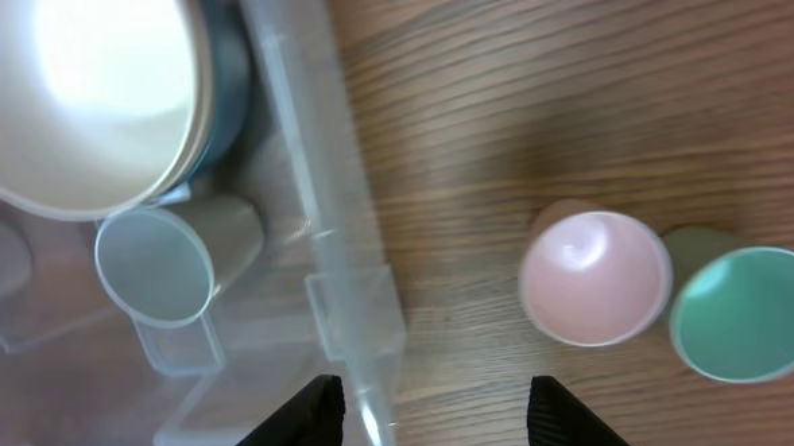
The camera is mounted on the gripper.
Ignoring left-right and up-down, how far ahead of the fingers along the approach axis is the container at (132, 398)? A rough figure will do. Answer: 25cm
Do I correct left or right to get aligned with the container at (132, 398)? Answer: Left
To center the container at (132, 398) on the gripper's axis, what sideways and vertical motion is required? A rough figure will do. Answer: Left: 29cm, down: 24cm
